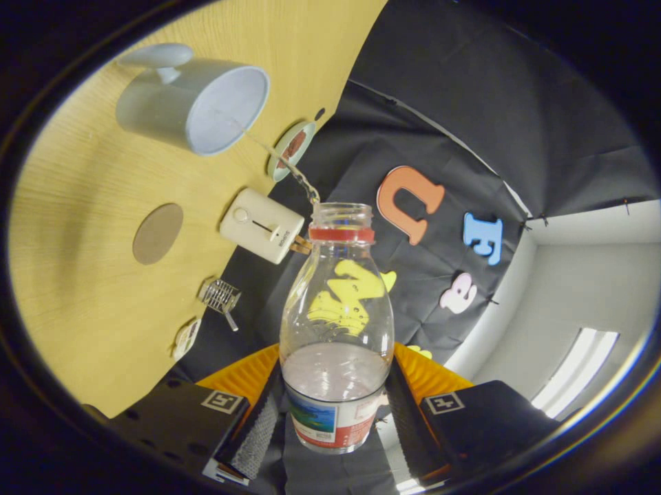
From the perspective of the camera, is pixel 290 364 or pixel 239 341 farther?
pixel 239 341

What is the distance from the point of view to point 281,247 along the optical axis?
1.495 feet

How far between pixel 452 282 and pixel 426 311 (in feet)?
0.738

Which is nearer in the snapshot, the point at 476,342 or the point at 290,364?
the point at 290,364

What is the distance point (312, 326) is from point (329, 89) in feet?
1.941

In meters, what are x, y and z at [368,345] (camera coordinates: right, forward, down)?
(0.017, 0.093, 0.051)

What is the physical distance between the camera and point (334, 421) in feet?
0.289

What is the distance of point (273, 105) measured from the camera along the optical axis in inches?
11.38

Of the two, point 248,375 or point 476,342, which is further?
point 476,342

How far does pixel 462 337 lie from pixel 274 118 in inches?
61.54

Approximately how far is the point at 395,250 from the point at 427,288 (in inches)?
12.06

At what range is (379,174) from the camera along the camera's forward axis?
2.797ft

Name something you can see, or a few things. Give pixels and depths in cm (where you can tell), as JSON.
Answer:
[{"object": "clear plastic bottle", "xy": [337, 323]}, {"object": "round brown coaster", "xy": [158, 233], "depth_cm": 23.3}, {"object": "small round dish", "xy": [292, 148]}, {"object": "white cup", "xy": [192, 103]}, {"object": "small wire strainer", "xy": [221, 297]}, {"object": "wooden table", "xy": [89, 275]}]

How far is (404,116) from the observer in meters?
0.825

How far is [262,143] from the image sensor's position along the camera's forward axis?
1.140ft

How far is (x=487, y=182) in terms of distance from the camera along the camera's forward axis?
0.966m

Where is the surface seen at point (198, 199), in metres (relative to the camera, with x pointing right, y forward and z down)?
(-0.200, 0.295, -0.085)

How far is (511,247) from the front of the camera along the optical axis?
1136 millimetres
